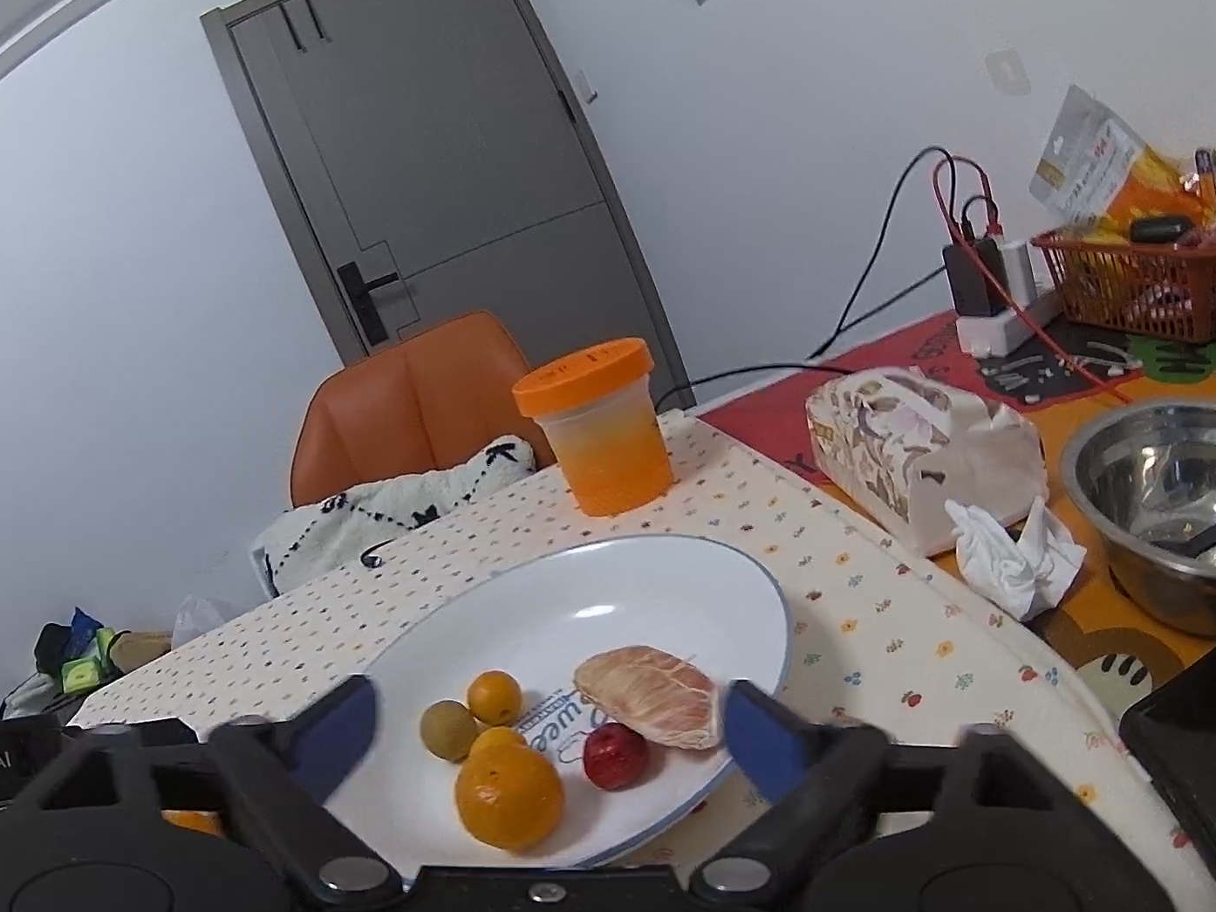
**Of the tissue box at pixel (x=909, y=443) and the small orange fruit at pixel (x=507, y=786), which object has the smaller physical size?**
small orange fruit

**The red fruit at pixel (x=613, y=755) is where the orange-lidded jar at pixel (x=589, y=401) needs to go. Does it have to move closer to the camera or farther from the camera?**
closer

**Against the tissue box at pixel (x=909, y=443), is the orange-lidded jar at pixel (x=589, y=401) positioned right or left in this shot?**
left

